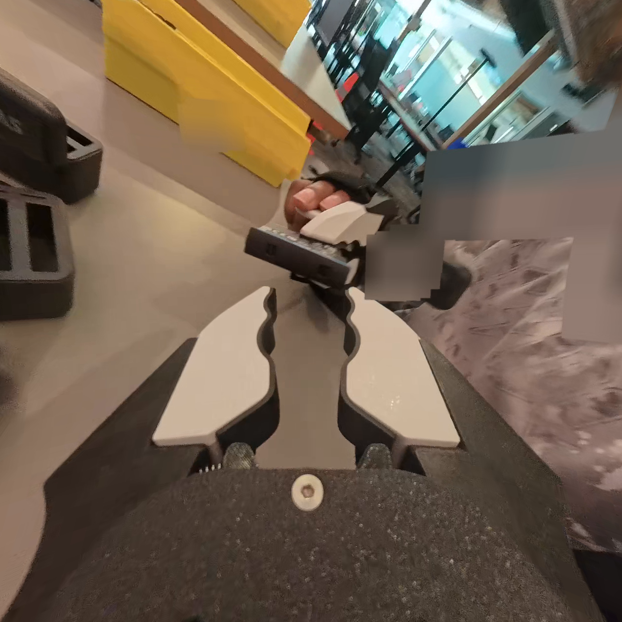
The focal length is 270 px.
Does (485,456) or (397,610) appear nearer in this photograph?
(397,610)

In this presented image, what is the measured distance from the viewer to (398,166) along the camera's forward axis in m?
3.465

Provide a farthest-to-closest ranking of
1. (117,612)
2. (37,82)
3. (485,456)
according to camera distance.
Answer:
1. (37,82)
2. (485,456)
3. (117,612)

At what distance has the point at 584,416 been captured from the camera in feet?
0.827

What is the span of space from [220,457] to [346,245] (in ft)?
0.675

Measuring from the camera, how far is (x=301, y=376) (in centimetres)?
30.2

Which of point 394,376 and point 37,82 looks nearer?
point 394,376

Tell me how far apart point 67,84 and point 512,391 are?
63.0 centimetres

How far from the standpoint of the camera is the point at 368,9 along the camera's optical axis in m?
3.893

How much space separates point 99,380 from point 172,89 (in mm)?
394

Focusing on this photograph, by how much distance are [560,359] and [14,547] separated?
44.5 centimetres

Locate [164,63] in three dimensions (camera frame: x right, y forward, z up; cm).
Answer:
(-18.8, 33.9, 31.7)

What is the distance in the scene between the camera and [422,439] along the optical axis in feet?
0.204

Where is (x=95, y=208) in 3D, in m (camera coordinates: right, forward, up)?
(-0.206, 0.254, 0.098)

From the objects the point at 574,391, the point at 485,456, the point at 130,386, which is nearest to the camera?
the point at 485,456

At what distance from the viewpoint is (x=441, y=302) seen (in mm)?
242

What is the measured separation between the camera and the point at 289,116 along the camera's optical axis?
47.0cm

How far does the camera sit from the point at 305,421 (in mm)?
277

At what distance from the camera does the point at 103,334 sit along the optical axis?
20.5cm

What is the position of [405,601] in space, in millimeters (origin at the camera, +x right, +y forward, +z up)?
(14, 38, -42)

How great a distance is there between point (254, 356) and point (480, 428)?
0.064 meters

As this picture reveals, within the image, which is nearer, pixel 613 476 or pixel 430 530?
pixel 430 530

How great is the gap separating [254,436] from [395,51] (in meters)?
4.426
